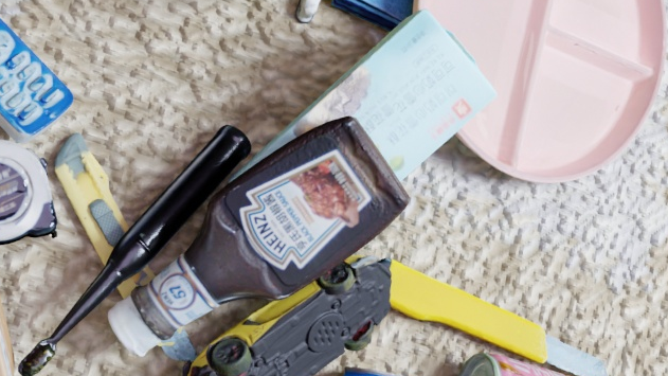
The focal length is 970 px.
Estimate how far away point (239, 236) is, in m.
0.58
